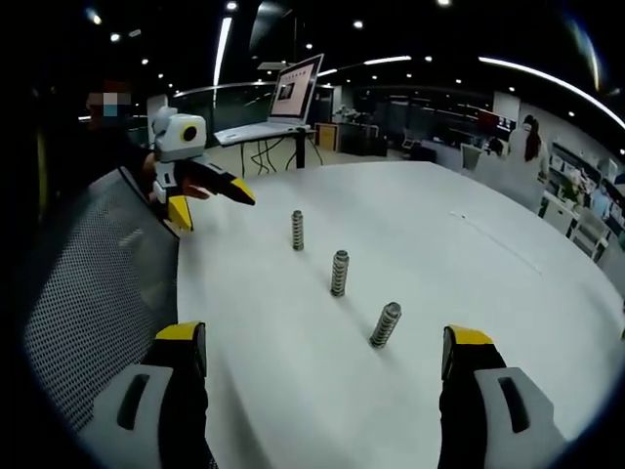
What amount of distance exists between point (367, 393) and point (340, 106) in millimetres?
5881

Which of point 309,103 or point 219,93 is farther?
point 219,93

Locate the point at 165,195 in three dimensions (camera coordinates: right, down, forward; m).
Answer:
(-0.182, -0.050, 0.190)

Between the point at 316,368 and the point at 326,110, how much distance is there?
5.933m

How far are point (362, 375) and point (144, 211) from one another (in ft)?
1.178

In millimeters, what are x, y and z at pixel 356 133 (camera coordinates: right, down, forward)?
(822, -2347, 4165)

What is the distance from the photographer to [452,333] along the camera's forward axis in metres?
0.084

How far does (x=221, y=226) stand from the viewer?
0.354 m

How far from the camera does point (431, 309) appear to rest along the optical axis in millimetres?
210

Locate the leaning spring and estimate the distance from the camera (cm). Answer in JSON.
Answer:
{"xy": [386, 325], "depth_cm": 15.5}

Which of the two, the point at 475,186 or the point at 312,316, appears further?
the point at 475,186

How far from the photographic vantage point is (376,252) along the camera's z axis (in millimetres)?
303

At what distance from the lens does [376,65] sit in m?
3.850

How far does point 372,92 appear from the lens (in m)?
4.229

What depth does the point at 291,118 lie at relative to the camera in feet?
1.910

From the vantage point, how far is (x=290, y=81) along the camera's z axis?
0.576 meters

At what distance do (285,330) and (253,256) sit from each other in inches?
5.19

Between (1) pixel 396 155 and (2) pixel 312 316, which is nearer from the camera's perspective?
(2) pixel 312 316
